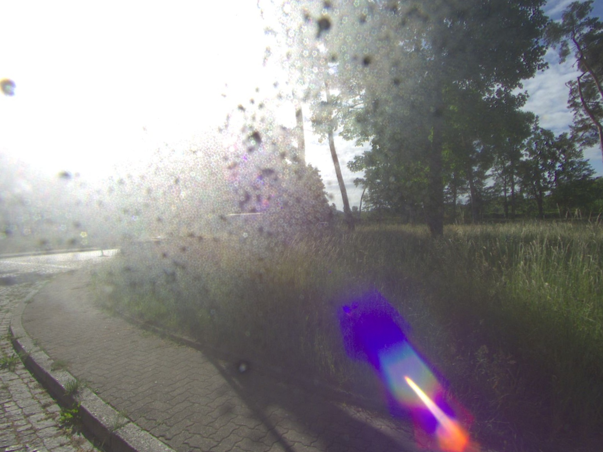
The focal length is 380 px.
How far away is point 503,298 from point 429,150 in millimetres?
13216

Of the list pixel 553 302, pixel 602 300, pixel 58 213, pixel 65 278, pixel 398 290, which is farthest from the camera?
pixel 58 213

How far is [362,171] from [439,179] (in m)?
3.87

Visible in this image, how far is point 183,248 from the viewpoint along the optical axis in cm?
724

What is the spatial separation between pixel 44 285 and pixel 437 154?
49.8ft

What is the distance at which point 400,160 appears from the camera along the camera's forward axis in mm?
16861

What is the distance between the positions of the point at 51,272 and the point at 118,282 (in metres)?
8.17

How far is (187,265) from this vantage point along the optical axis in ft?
22.3

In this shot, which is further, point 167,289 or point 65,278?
point 65,278

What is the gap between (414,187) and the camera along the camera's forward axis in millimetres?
19190

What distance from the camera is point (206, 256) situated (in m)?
7.68

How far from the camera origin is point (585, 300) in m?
3.00

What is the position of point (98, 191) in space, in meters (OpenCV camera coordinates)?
(-24.33, -3.99, 45.34)

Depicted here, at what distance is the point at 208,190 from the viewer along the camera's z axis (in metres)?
56.5

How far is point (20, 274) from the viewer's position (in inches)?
504

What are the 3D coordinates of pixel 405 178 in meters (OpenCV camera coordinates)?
(4.76, -2.10, 17.36)

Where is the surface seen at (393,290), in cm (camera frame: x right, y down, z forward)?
(105, 71, 432)

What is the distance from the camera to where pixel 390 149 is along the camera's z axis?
1721 cm

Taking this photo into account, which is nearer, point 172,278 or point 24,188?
point 172,278

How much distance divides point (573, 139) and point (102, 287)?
52308 mm

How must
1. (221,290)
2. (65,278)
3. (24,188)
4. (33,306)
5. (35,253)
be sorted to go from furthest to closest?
1. (24,188)
2. (35,253)
3. (65,278)
4. (33,306)
5. (221,290)

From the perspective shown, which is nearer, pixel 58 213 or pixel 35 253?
pixel 35 253

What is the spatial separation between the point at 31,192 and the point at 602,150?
7003cm
